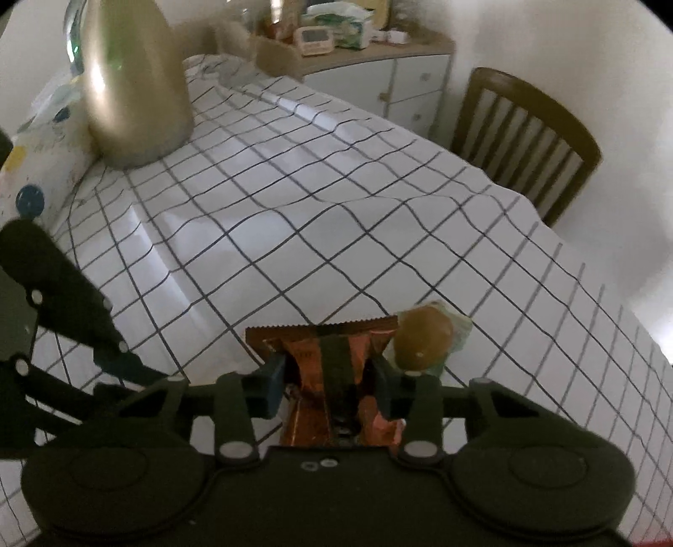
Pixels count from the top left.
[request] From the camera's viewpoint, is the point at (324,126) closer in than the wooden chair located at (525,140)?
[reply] Yes.
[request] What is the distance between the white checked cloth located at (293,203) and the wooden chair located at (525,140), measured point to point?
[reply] 820 mm.
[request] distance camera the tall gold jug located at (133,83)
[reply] 241 mm.
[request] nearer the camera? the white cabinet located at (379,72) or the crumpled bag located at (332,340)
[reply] The crumpled bag.
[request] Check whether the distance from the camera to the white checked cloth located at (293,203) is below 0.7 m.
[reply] Yes.
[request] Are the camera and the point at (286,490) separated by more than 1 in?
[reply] Yes.
